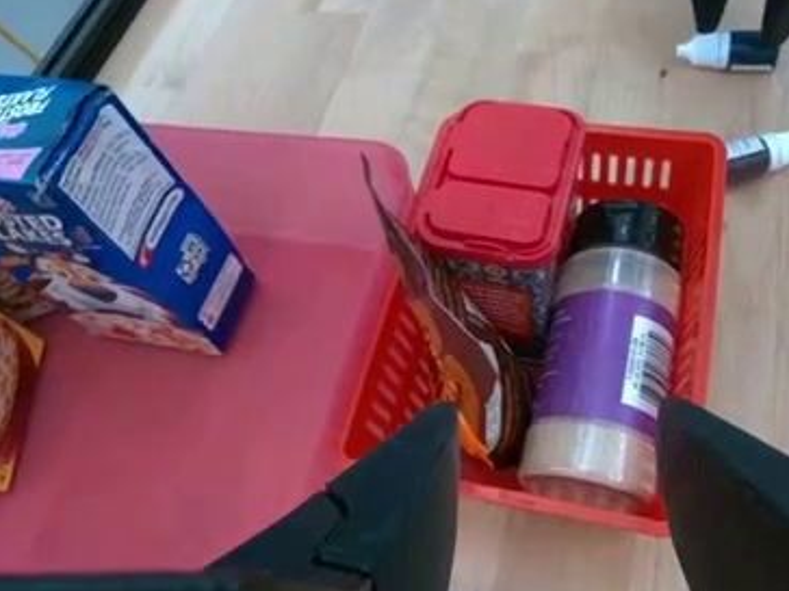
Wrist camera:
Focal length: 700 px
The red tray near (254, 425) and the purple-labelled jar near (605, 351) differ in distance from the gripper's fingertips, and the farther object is the red tray.
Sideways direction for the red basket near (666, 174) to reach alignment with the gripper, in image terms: left.
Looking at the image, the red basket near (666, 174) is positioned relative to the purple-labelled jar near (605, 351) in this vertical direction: up.
